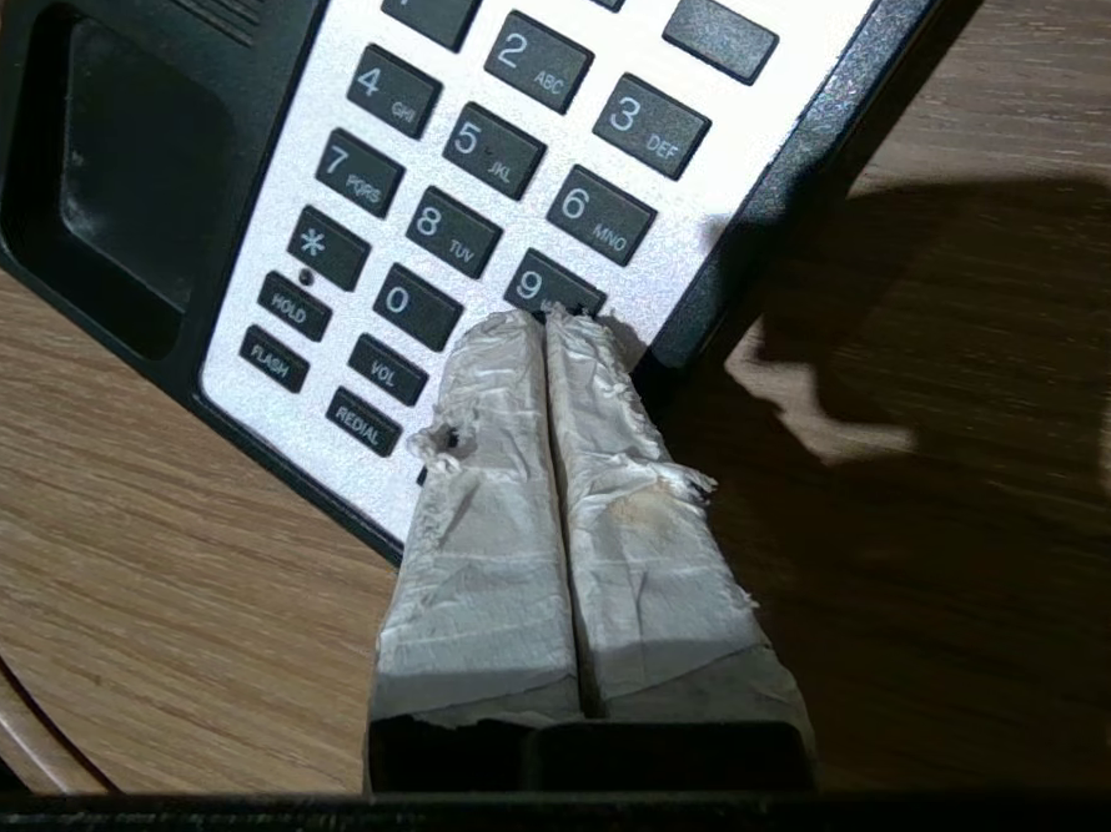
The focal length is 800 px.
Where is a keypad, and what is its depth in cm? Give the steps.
Pixel: (451, 231)
Endpoints: (417, 210), (490, 256)
Span in pixels = √((490 − 417)² + (256 − 210)²) = 86 px
Physical span ≈ 1.4 cm
Depth = focal length × physical span ÷ span in pixels = 800 × 1.4 ÷ 86 = 13.0 cm
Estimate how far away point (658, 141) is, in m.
0.11
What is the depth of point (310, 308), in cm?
14.1
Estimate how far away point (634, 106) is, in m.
0.11
